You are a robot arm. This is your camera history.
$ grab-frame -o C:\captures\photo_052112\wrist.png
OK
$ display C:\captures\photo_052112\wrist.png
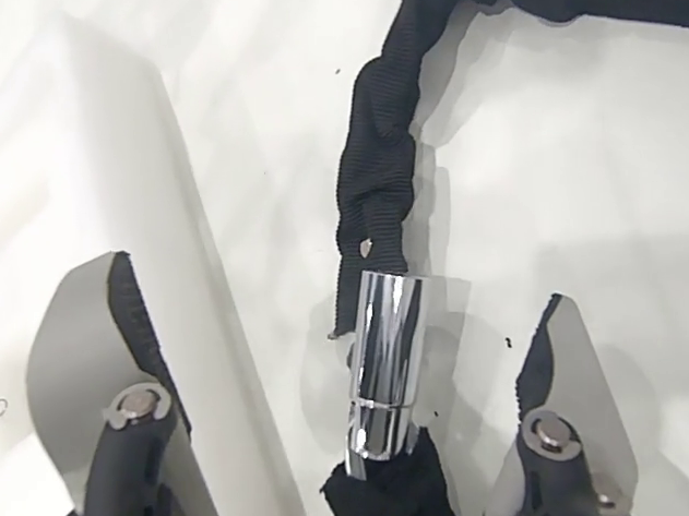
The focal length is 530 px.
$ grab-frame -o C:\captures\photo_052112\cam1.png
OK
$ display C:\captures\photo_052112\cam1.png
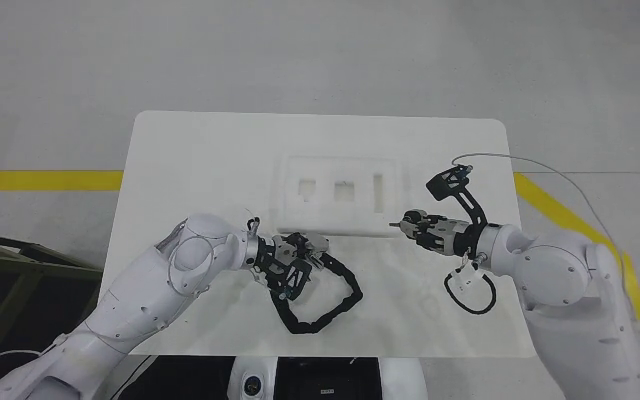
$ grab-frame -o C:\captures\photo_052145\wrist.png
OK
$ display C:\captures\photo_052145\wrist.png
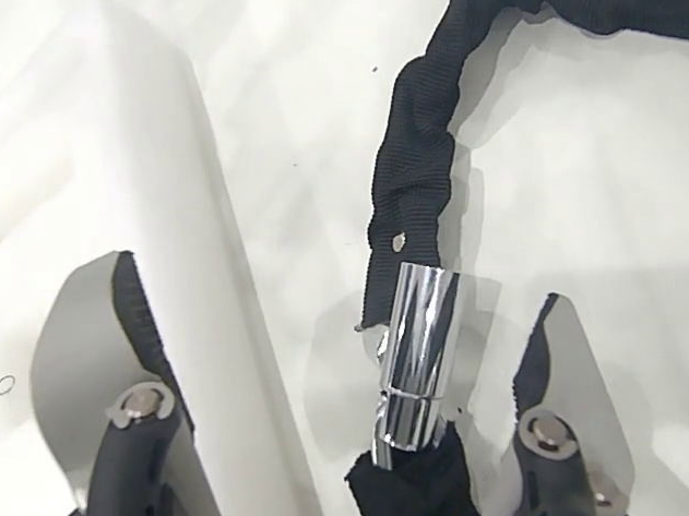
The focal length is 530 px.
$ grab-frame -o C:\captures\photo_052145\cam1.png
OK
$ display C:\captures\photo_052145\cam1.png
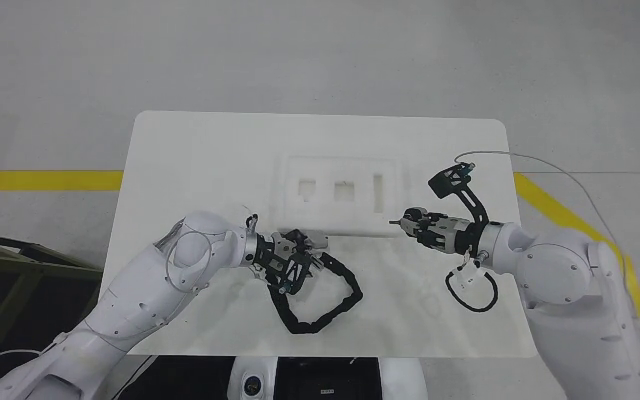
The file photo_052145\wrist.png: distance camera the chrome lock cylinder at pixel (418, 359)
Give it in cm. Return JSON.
{"result_cm": 13.7}
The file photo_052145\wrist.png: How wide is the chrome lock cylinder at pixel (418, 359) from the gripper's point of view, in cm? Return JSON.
{"result_cm": 1.9}
